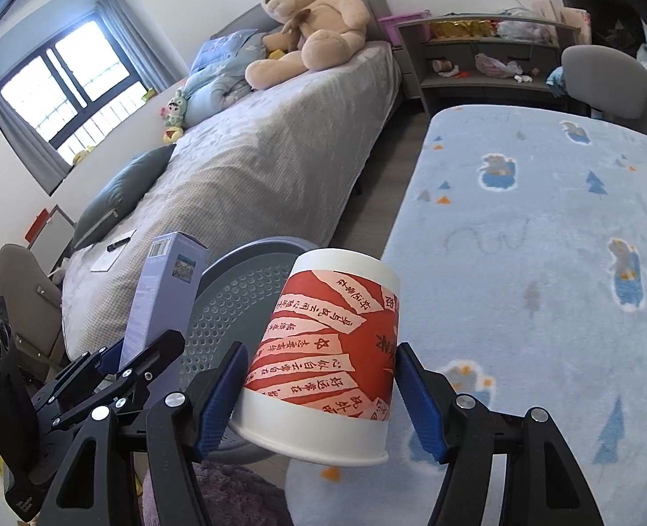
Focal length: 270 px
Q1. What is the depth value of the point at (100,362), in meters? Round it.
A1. 0.14 m

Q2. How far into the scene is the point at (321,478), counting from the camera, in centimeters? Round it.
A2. 16 cm

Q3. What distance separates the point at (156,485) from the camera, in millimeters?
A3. 36 mm

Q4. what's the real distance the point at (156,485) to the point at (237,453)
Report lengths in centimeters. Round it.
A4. 17 cm

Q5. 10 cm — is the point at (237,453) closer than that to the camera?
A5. no

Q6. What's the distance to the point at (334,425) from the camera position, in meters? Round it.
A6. 0.07 m

